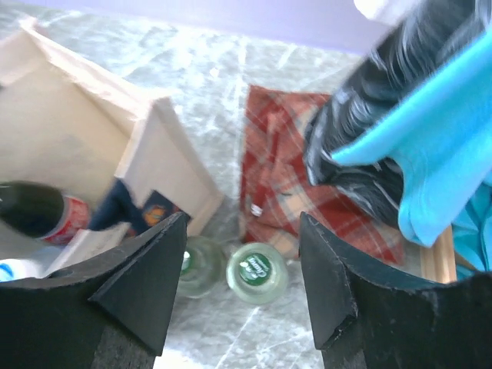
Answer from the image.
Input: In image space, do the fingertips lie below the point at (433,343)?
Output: No.
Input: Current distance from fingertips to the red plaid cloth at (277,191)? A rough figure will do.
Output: About 0.26 m from the red plaid cloth.
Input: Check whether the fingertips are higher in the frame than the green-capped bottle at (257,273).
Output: Yes.
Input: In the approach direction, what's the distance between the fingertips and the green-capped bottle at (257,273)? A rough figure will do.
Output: Around 0.02 m to go.
